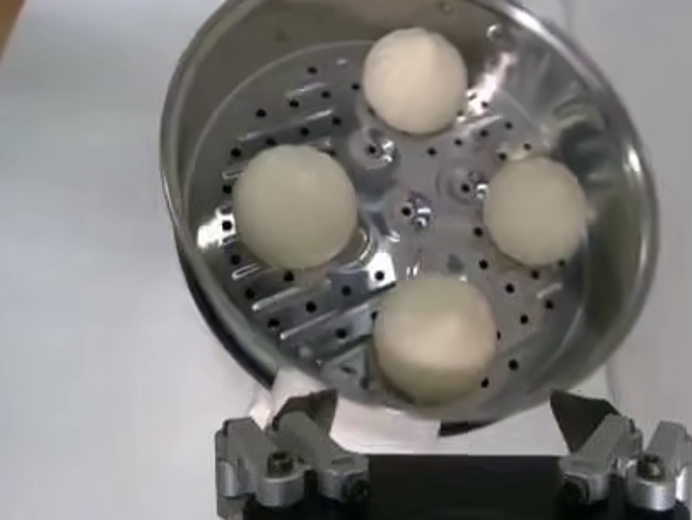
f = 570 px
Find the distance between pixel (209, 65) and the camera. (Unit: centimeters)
The camera is 33.8 cm from pixel (209, 65).
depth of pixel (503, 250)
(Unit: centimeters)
Approximately 37.2 cm.
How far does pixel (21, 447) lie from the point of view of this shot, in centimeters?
I'd estimate 43.3 cm.
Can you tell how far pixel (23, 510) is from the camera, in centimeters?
41.9 cm.
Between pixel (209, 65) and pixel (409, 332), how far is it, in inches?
Straight line: 7.5 in.
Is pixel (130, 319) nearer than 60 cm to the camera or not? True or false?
True
